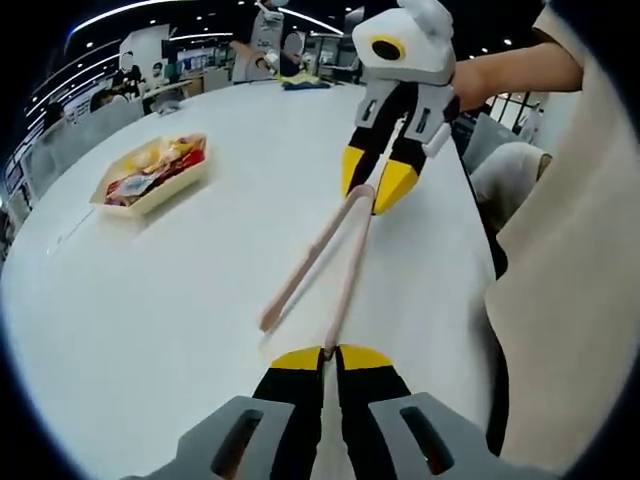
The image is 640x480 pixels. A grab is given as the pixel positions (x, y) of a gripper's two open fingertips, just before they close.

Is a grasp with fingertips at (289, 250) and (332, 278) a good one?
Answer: Yes

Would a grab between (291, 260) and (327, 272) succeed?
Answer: Yes

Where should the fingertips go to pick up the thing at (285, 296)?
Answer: [[294, 255], [325, 273]]

